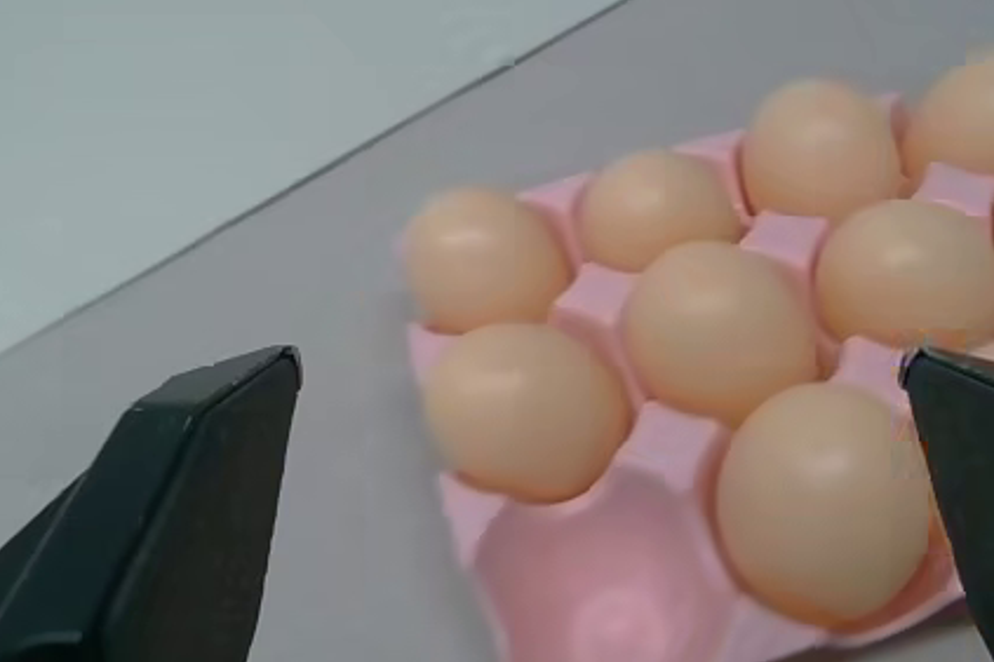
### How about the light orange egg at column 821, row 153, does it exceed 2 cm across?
Yes

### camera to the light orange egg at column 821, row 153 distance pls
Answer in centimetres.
22.3 cm

